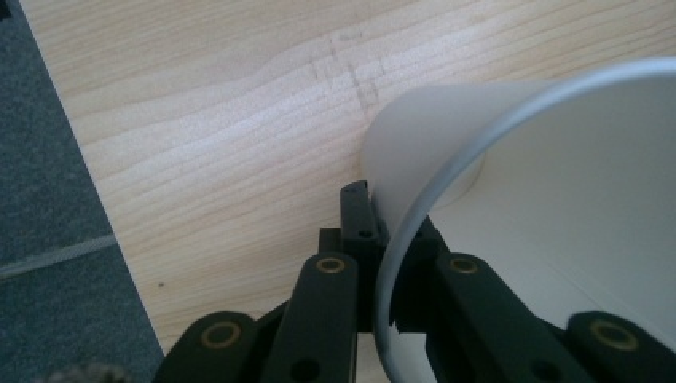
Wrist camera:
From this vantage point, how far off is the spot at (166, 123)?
Around 18.0 cm.
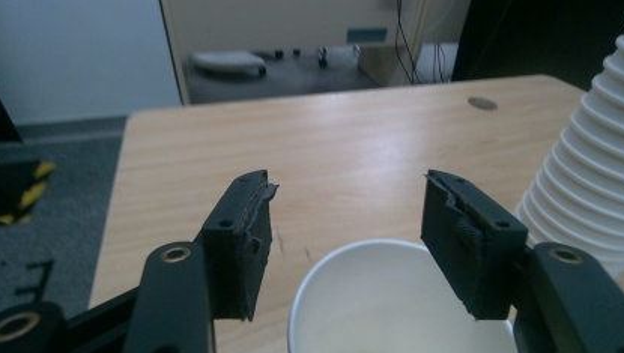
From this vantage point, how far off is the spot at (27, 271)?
Around 93.6 cm.
